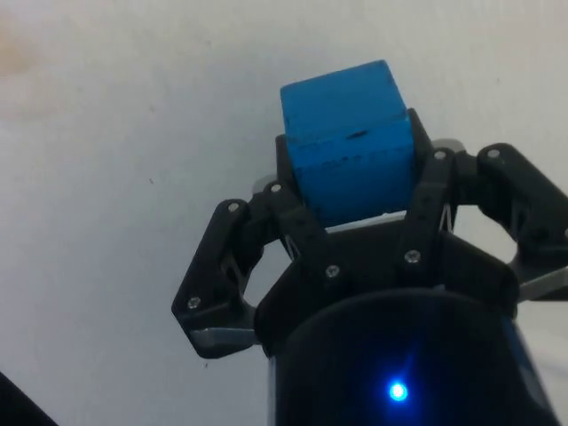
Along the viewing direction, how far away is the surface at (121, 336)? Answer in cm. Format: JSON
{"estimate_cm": 59.6}
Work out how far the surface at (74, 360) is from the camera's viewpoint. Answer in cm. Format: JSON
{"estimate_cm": 61.8}
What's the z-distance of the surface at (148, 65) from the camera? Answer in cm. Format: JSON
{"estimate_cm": 41.9}
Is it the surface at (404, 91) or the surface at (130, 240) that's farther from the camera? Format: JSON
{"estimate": "surface at (130, 240)"}
